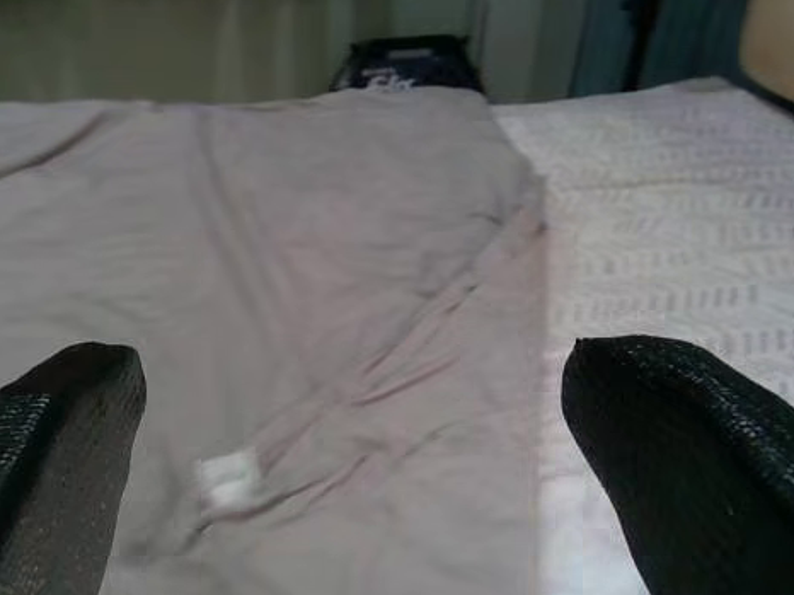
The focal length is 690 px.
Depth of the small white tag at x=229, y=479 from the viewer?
42.9 centimeters
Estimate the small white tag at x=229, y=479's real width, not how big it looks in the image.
3.8 centimeters
